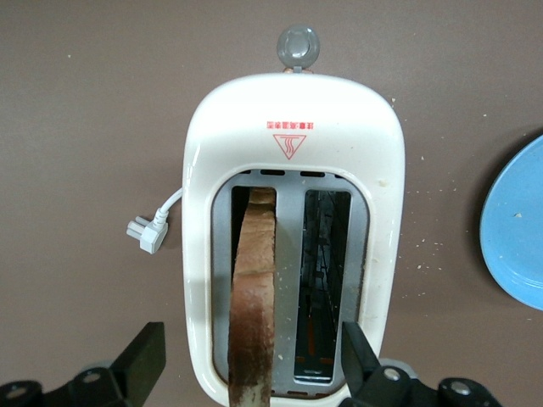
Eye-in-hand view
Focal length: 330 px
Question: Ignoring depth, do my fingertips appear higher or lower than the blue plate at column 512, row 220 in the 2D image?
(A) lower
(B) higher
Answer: A

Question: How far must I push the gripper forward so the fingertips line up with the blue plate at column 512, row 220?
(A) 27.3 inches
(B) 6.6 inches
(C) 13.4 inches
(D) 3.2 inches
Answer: B

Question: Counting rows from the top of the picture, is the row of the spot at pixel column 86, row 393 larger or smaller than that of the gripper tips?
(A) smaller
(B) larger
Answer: B

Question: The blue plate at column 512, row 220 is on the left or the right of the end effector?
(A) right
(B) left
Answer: A

